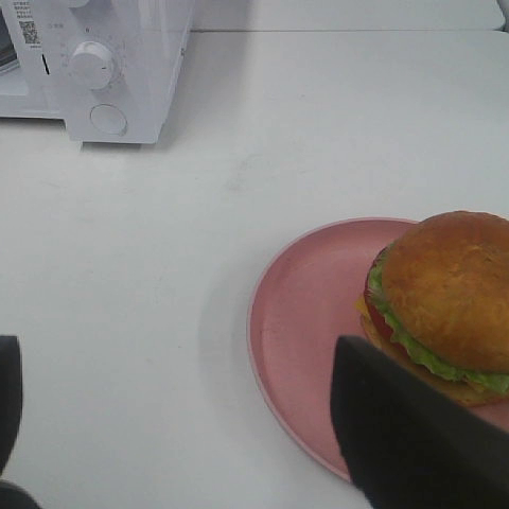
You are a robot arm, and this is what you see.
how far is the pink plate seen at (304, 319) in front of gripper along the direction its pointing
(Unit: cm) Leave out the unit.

23.6

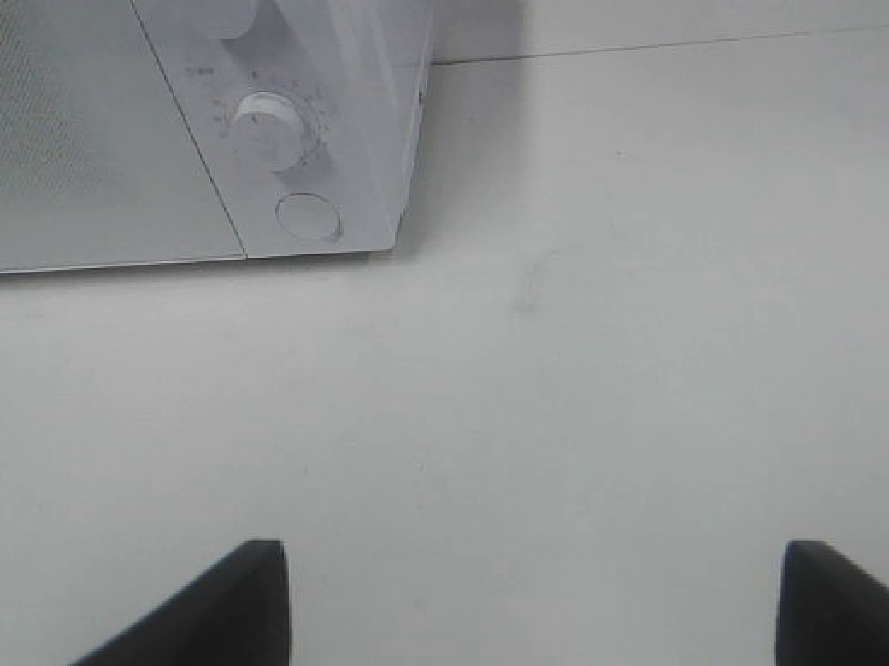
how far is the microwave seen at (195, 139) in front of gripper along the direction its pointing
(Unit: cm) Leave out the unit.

38.1

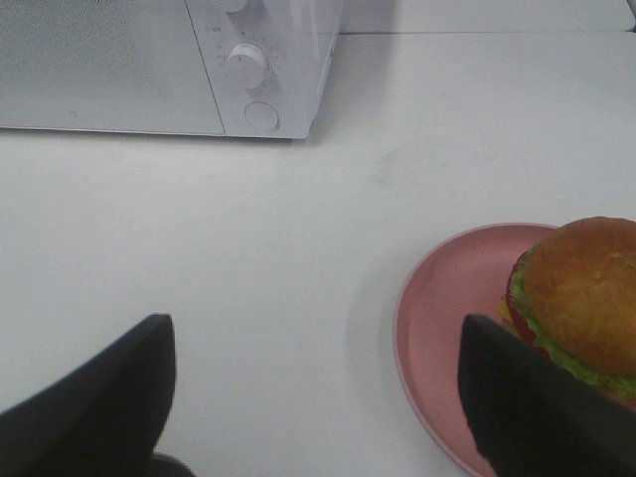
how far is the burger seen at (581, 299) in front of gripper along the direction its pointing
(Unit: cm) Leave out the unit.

15.0

